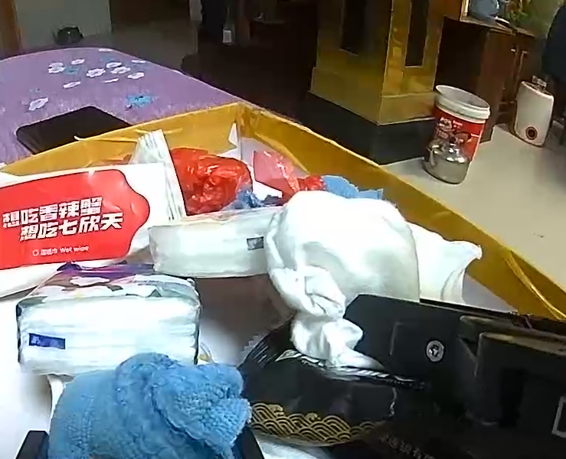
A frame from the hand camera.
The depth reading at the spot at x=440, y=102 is 7.4 ft.
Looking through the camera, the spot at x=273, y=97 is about 8.7 ft away.
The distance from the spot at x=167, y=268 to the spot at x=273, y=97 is 8.6 ft.
